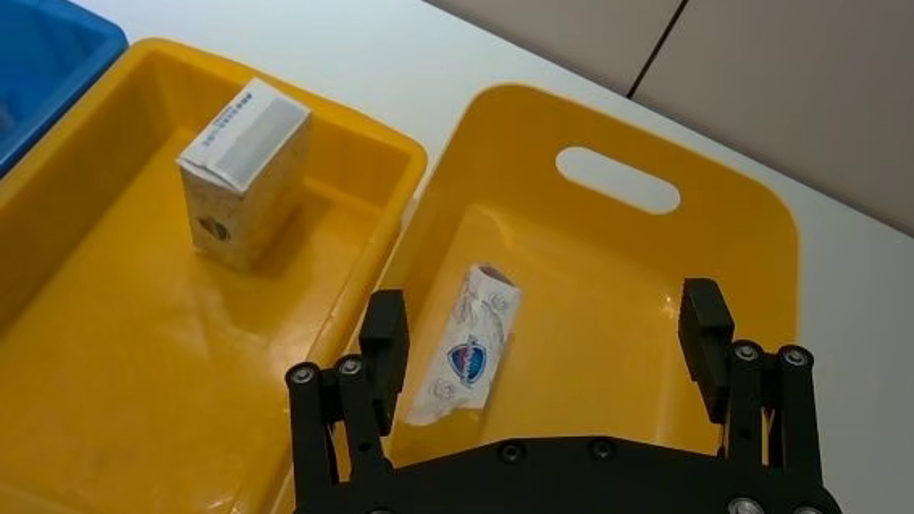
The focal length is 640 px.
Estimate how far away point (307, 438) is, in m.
0.14
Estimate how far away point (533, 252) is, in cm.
42.9
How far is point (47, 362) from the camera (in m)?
0.32
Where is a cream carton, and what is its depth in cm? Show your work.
Position in the image: (244, 170)
Edge pixels: (187, 146), (282, 187)
Apparent span = √((282 − 187)² + (187 − 146)²) = 103 px
Actual span ≈ 5.1 cm
Depth = focal length × actual span ÷ apparent span = 640 × 5.1 ÷ 103 = 31.7 cm
